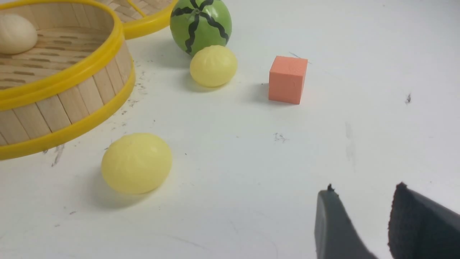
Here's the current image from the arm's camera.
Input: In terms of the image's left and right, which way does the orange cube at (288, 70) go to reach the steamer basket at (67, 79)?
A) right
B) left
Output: B
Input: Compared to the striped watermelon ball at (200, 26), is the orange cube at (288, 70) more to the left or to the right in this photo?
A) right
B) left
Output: A
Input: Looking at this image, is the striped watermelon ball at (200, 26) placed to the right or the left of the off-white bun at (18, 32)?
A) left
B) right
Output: B
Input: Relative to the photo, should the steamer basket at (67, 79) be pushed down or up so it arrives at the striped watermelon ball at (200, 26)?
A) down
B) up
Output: B
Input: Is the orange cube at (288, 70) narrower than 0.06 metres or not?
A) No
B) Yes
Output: B
